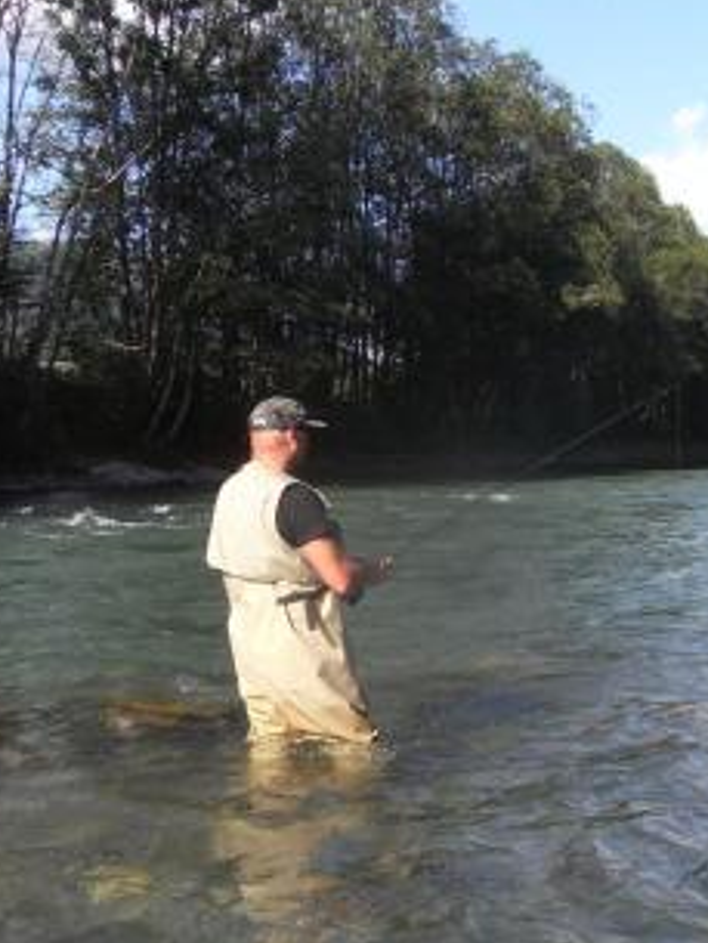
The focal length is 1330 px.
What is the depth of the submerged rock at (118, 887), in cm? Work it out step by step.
Opposite edges: (84, 885), (153, 881)
Actual size: about 26.6 cm
Apparent size = sqrt((153 - 84)^2 + (885 - 881)^2) = 69 px
Distance = focal length * actual size / apparent size = 1330 * 26.6 / 69 = 512.7 cm
